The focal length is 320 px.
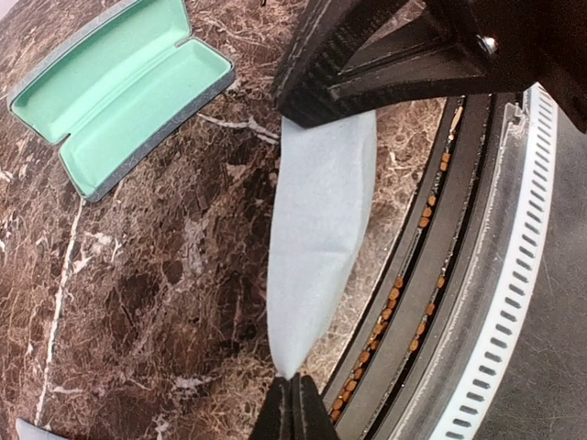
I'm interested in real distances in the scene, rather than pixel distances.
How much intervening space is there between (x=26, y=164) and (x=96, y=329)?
0.183 metres

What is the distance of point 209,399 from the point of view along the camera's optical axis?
18.6 cm

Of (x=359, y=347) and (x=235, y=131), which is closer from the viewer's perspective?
(x=359, y=347)

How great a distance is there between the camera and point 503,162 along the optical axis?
0.219 meters

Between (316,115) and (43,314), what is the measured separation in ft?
0.854

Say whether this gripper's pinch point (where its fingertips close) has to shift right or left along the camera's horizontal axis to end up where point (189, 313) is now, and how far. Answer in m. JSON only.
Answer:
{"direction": "left", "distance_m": 0.068}

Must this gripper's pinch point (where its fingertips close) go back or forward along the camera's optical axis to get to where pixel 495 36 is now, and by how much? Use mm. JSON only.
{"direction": "back", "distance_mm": 36}

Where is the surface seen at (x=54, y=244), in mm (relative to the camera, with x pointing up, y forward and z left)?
(-19, 214, 193)

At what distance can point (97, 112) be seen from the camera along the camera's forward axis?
22.4cm

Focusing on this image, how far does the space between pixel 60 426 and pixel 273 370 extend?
194mm

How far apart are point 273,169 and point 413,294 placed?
13.3 centimetres

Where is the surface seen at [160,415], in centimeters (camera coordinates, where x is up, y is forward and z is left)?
(-13.8, 18.2, 8.9)

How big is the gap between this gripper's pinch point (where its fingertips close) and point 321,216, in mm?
57

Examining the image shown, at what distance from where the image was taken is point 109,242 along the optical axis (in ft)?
0.702

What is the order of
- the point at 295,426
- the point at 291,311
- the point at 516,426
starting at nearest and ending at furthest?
1. the point at 295,426
2. the point at 291,311
3. the point at 516,426

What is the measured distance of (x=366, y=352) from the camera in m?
0.197

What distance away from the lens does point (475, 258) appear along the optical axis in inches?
7.95

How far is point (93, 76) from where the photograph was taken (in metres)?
0.211

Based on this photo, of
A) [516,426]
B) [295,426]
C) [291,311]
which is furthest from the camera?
[516,426]

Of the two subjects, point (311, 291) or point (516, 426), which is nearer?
point (311, 291)

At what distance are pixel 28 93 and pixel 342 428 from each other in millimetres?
329

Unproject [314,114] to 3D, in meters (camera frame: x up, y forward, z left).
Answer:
(0.033, 0.093, -0.009)

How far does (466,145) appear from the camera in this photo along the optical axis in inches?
8.97

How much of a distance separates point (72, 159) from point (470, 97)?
0.360 metres

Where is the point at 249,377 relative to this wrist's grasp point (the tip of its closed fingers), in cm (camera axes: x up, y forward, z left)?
(-4.9, 9.7, 2.6)

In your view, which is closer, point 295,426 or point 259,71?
point 295,426

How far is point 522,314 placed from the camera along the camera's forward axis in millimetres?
189
